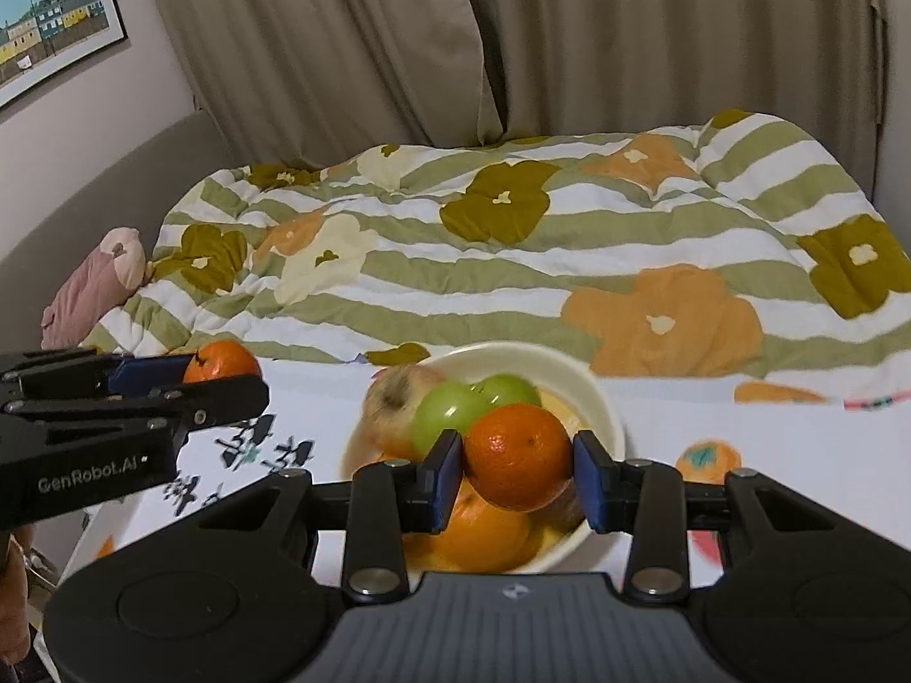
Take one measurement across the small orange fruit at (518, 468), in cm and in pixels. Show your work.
Physical span ≈ 3.1 cm
Endpoints: (518, 403), (518, 510)
Span in pixels = 510 − 403 = 107 px
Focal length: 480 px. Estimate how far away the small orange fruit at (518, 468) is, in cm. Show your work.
Distance = focal length × physical span ÷ span in pixels = 480 × 3.1 ÷ 107 = 13.9 cm
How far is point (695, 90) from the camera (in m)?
1.101
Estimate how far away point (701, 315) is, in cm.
63.6
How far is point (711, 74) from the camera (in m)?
1.058
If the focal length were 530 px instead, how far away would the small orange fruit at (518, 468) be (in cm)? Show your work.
Distance = focal length × physical span ÷ span in pixels = 530 × 3.1 ÷ 107 = 15.4 cm
